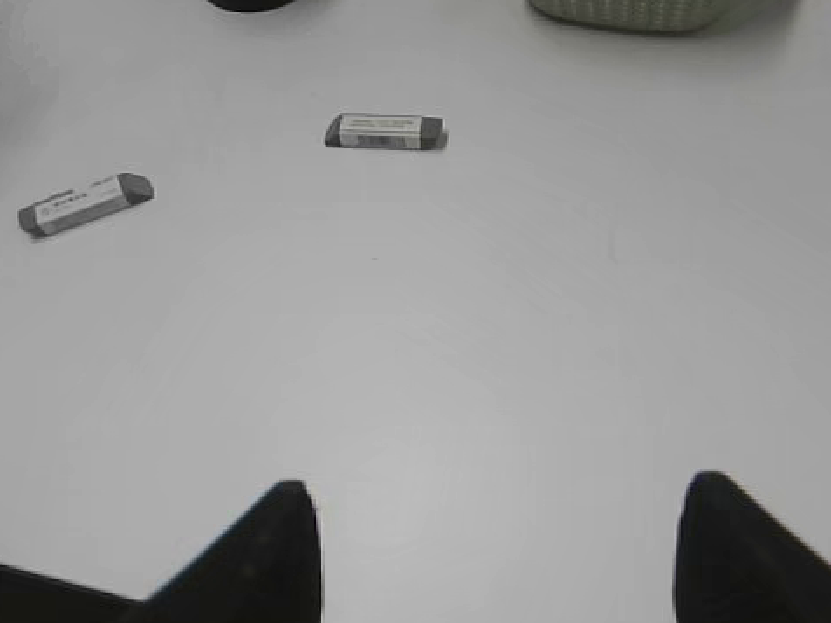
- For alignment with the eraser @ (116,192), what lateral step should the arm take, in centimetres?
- It's 19 cm left.
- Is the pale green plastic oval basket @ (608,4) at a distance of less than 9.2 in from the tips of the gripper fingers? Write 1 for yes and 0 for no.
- 0
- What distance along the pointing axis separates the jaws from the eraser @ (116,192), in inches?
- About 14 in.
